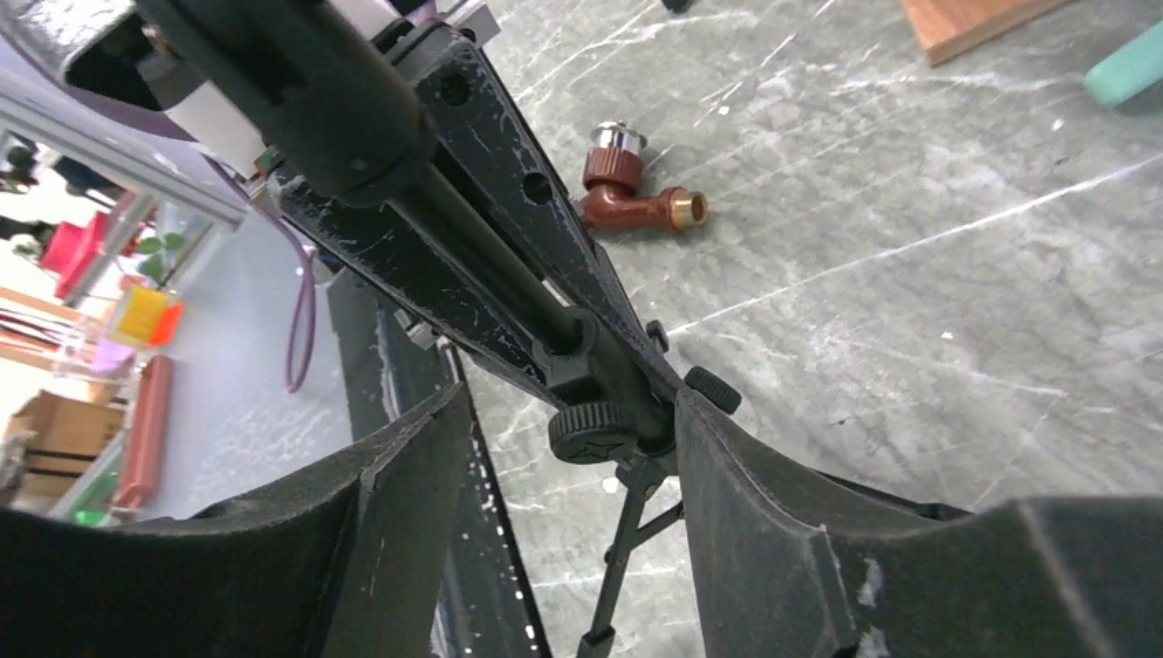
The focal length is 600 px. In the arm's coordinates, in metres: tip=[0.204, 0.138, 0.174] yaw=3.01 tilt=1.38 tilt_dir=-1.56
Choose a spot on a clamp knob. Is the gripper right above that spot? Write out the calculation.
Clamp knob: at (595, 428)
Where the gripper would land: (569, 401)
Gap right in the image ≈ 0.009 m
Gap up in the image ≈ -0.009 m
Image right, in the arm's axes = (cos(yaw), sin(yaw)) = (cos(3.01), sin(3.01)) = (-0.991, 0.131)
Image up, in the arm's axes = (-sin(yaw), cos(yaw)) = (-0.131, -0.991)
Move = gap right * image right + gap up * image up = 0.009 * (-0.991, 0.131) + (-0.009) * (-0.131, -0.991) = (-0.008, 0.010) m
New position = tip + move = (0.204, 0.138) + (-0.008, 0.010) = (0.196, 0.148) m
Length of the move = sqrt((-0.008)^2 + 0.010^2) = 0.013 m
Lined up (within 0.02 m)? 0.013 < 0.02, so yes
